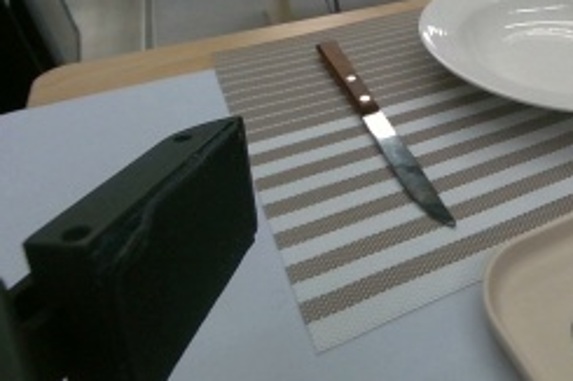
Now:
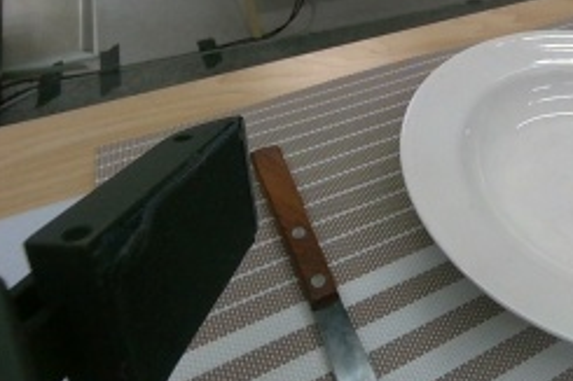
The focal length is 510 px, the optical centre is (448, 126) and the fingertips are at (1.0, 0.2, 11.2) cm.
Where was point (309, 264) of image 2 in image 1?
[358, 91]
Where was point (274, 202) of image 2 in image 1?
[335, 66]
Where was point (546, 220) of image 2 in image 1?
[524, 76]
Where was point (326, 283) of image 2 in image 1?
[371, 100]
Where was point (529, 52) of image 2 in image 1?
out of view
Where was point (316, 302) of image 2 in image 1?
[364, 111]
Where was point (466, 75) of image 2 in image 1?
out of view
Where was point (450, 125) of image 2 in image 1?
[454, 21]
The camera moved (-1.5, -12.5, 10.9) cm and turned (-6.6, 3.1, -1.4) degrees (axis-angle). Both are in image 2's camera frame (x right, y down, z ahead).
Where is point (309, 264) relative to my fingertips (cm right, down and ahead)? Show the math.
In image 1: (358, 91)
Lens distortion: small
With the camera's turn undone = (358, 91) rotated by (6.6, -3.1, 1.4) degrees = (329, 28)
Disparity in y = 28 - 264 = -236 px
Pixels from centre = 28 - 126 = -98 px
Depth = (focal length * move down - pixels from centre * move ahead) / disparity = (510 * (-12.5) - (-98) * 10.9) / (-236) = (-6375 - (-1068.2)) / (-236) = -5306.8 / (-236) = 22.5 cm
Right of the camera = (x - centre x) * depth / focal length = (309 - 448) * 22.5 / 510 = -6.1 cm
Down from the camera = (y - centre y) * depth / focal length = (264 - 126) * 22.5 / 510 = 6.1 cm
Offset = (right, down, depth) - fingertips = (-6.1, 6.1, 22.5) - (1.0, 0.2, 11.2) = (-7.1, 5.9, 11.3) cm
Between the fingers? no
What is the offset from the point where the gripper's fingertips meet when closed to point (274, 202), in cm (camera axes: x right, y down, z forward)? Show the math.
In image 1: (335, 66)
Lens distortion: small
With the camera's turn undone = (335, 66) rotated by (6.6, -3.1, 1.4) degrees = (305, 1)
Disparity in y = 1 - 202 = -201 px
Pixels from centre = 1 - 126 = -125 px
Depth = (focal length * move down - pixels from centre * move ahead) / disparity = (510 * (-12.5) - (-125) * 10.9) / (-201) = (-6375 - (-1362.5)) / (-201) = -5012.5 / (-201) = 24.9 cm
Right of the camera = (x - centre x) * depth / focal length = (274 - 448) * 24.9 / 510 = -8.5 cm
Down from the camera = (y - centre y) * depth / focal length = (202 - 126) * 24.9 / 510 = 3.7 cm
Offset = (right, down, depth) - fingertips = (-8.5, 3.7, 24.9) - (1.0, 0.2, 11.2) = (-9.5, 3.5, 13.7) cm
Between the fingers? no
